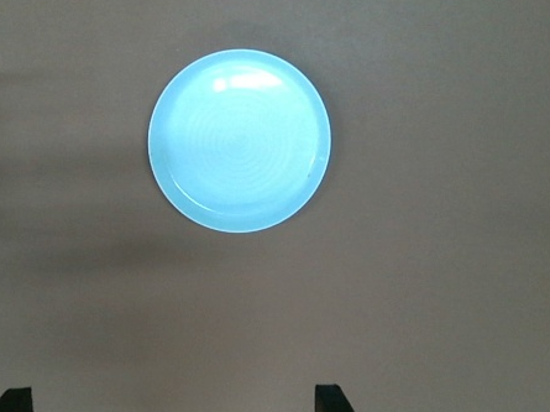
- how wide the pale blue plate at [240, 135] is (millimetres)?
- 186 millimetres
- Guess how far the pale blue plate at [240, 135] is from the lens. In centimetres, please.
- 49.7 centimetres
